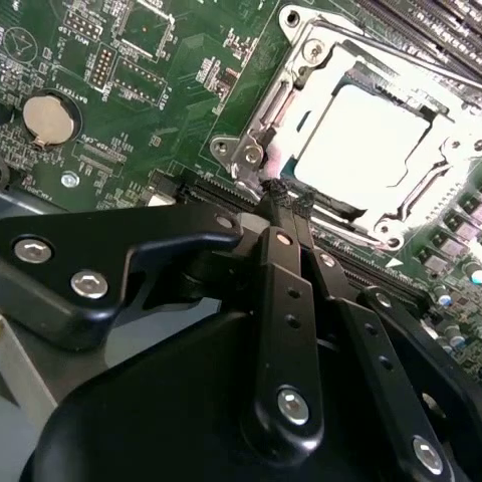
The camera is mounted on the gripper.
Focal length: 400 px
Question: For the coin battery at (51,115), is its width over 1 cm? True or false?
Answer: true

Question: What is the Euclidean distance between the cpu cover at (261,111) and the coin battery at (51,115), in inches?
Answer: roughly 3.3 in

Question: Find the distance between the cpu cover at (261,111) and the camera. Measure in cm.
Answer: roughly 15.7 cm

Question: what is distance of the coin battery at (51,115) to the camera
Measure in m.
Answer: roughly 0.157 m

